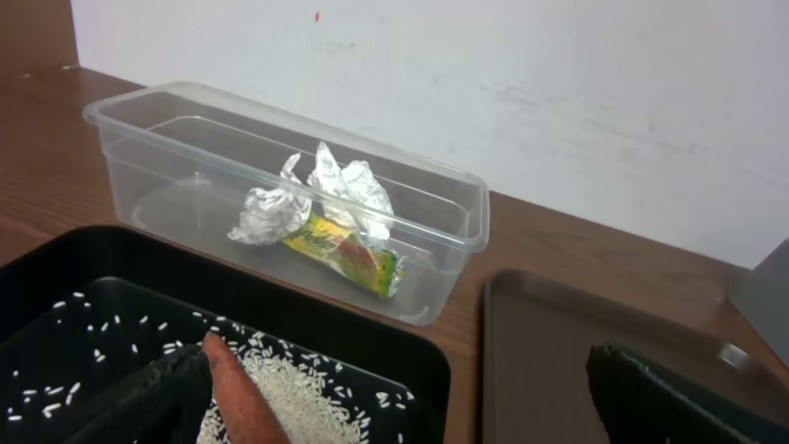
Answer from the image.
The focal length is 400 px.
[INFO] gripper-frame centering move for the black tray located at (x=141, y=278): 0.188m left, 0.093m down
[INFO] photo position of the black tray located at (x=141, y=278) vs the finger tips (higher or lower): higher
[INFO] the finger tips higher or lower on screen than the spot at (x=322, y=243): lower
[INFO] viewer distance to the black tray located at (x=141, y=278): 0.293m
